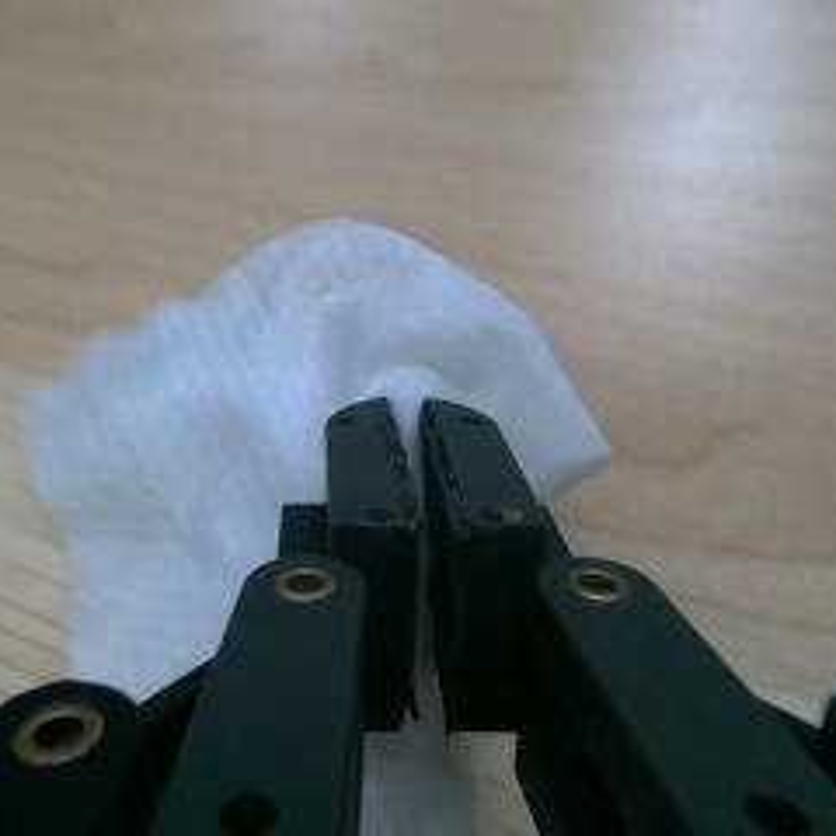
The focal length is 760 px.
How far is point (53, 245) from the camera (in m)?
0.173
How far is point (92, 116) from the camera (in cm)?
20.1
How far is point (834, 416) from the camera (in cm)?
13.5
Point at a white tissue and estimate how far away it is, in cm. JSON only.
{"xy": [179, 423], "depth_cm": 12.5}
